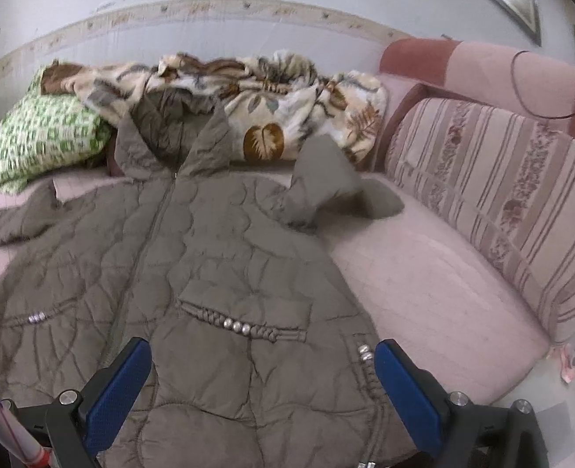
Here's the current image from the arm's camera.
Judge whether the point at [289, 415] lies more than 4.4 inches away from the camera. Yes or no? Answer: yes
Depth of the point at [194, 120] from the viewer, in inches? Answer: about 23.9 inches
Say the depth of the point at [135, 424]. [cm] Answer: about 14.6 centimeters
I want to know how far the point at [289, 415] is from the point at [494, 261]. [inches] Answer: about 20.8 inches
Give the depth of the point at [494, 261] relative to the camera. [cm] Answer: about 44.9 centimeters
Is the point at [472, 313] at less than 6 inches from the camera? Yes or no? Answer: no
